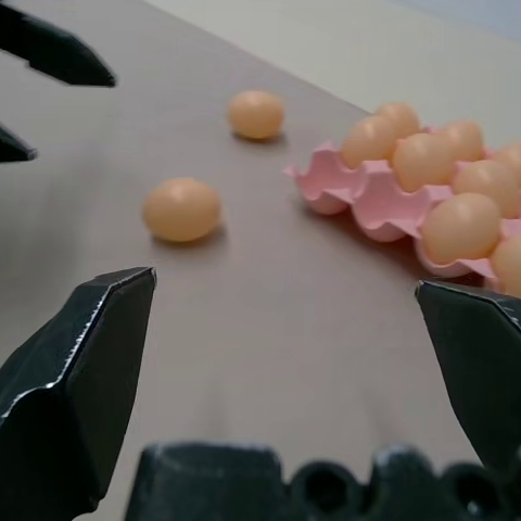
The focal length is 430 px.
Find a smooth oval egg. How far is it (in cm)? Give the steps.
Pixel: (461, 228)
Edges: (422, 235), (500, 220)
Apparent size = sqrt((500 - 422)^2 + (235 - 220)^2) = 79 px
Actual size: about 4.2 cm
Depth = focal length * actual size / apparent size = 430 * 4.2 / 79 = 22.9 cm
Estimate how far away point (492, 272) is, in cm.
22.4
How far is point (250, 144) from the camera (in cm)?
37.9
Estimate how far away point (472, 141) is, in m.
0.306
